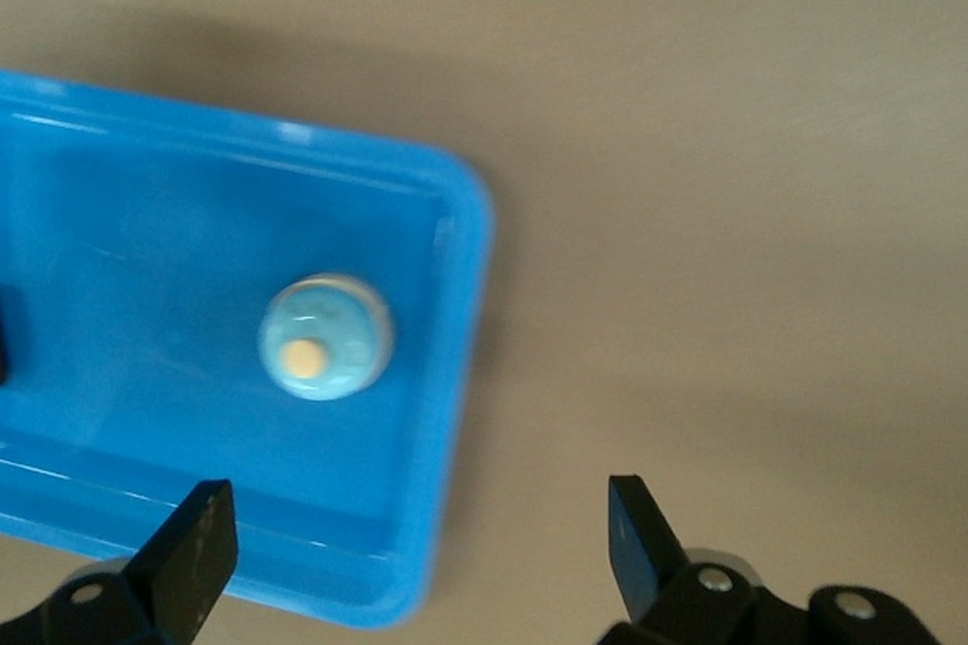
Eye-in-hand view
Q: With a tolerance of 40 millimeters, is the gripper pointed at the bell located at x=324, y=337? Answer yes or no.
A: no
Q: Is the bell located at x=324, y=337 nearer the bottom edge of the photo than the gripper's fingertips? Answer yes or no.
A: no
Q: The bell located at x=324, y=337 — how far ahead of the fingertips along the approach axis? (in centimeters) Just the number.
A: 14.2
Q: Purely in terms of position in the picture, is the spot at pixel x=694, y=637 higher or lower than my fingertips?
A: lower
